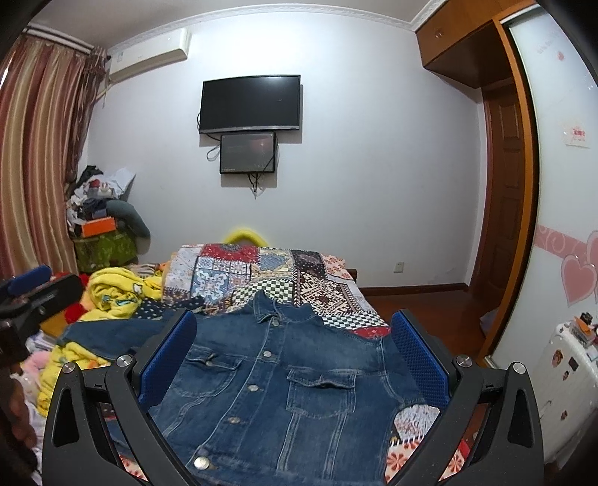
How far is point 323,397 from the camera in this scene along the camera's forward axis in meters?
0.343

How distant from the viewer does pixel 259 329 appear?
527mm

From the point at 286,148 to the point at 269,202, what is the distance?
40.9 centimetres

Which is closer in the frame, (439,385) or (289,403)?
(439,385)

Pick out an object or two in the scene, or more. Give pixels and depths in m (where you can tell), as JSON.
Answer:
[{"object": "blue denim jacket", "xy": [276, 389], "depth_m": 0.361}, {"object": "white suitcase", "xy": [568, 374]}]

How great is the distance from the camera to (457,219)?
1675 mm

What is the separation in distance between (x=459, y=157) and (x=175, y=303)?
226.8cm

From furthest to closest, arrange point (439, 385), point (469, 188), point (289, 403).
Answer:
1. point (469, 188)
2. point (289, 403)
3. point (439, 385)

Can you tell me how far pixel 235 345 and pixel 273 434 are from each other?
26.1 cm

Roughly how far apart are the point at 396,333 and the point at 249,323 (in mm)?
487

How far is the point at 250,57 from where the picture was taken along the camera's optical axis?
130.1cm

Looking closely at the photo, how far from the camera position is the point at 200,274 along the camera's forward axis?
0.804 meters

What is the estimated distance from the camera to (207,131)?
4.632 feet

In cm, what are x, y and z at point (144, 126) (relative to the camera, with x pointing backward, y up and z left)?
(-142.8, 99.8, 121.5)

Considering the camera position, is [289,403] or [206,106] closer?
[289,403]

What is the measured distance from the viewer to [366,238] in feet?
5.656

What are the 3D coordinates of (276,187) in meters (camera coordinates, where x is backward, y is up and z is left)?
(-1.605, 0.427, 0.109)

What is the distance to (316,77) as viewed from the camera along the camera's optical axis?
136.2cm
